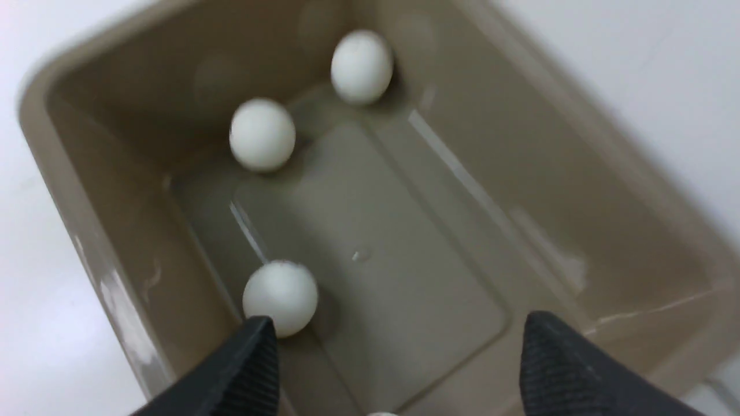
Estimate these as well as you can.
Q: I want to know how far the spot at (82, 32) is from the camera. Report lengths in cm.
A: 39.7 centimeters
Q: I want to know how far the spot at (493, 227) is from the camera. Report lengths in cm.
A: 32.2 centimeters
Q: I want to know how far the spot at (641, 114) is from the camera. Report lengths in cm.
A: 23.3 centimeters
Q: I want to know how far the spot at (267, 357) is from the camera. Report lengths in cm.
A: 11.1 centimeters
